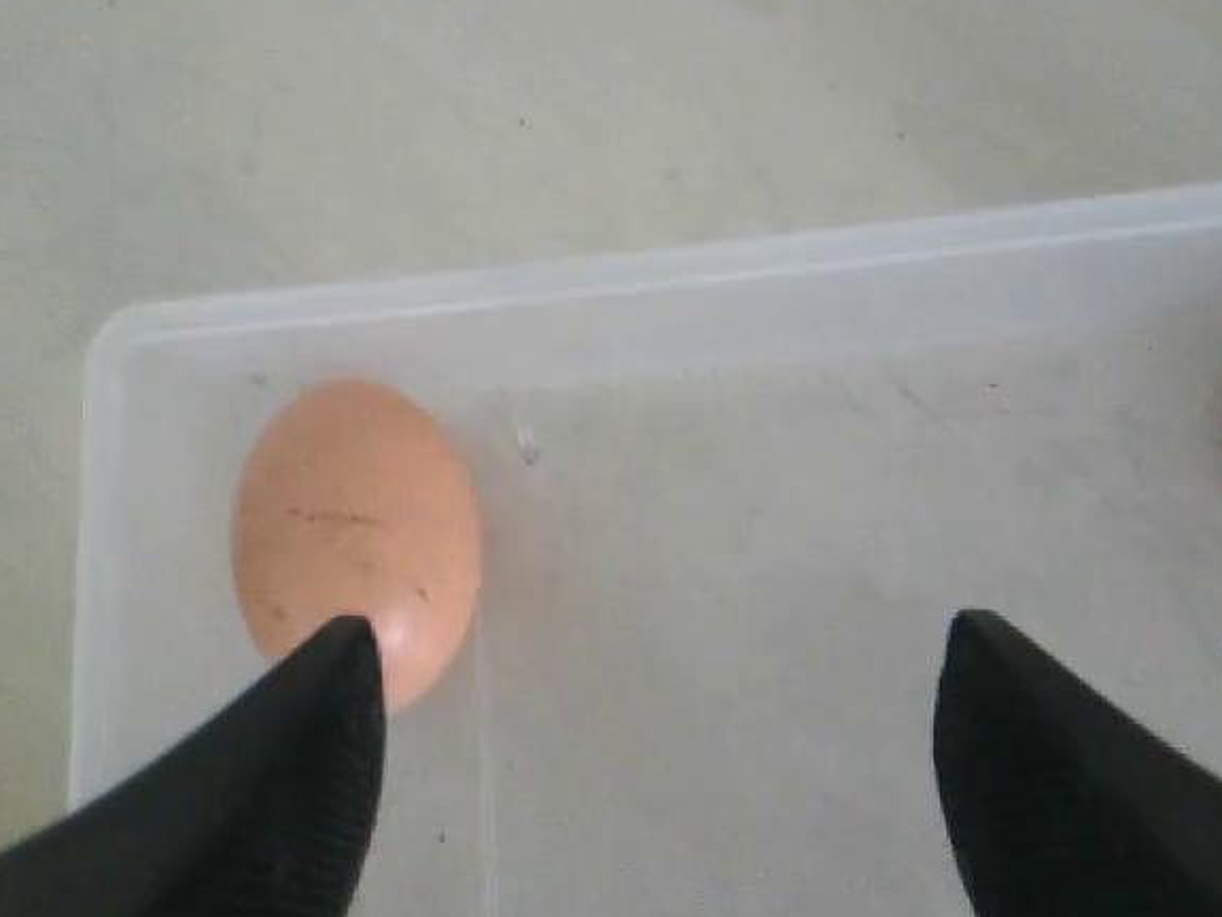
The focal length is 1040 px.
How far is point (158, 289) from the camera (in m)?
0.236
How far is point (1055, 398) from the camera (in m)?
0.202
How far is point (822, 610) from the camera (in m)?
0.201
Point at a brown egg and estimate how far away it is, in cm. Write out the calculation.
Position in the image: (357, 510)
Edge pixels: (240, 485), (478, 586)
Apparent size = sqrt((478 - 240)**2 + (586 - 485)**2) = 259 px
True size ~ 4.4 cm
Distance from the camera = focal length * true size / apparent size = 1040 * 4.4 / 259 = 17.7 cm
